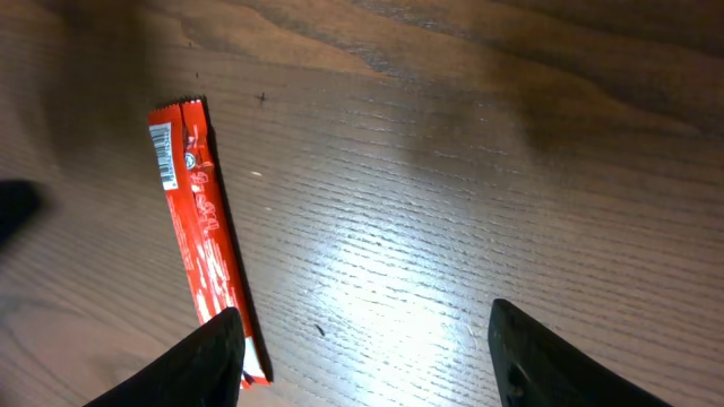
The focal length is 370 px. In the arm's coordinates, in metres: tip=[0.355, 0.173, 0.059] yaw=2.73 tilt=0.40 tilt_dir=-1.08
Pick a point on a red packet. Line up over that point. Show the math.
Red packet: pixel (179, 120)
Spot straight below the gripper: (409, 253)
Offset right in the image ≈ -0.111 m
Offset up in the image ≈ 0.057 m
Image right, in the arm's axes = (cos(yaw), sin(yaw)) = (cos(2.73), sin(2.73)) = (-0.916, 0.400)
Image up, in the arm's axes = (-sin(yaw), cos(yaw)) = (-0.400, -0.916)
Move = offset right × image right + offset up × image up = -0.111 × (-0.916, 0.400) + 0.057 × (-0.400, -0.916) = (0.079, -0.097) m
New position = tip + move = (0.355, 0.173) + (0.079, -0.097) = (0.434, 0.076) m
Distance to move = √(0.079² + (-0.097)²) = 0.125 m
Lined up already (within 0.02 m)? 0.125 ≥ 0.02, so no
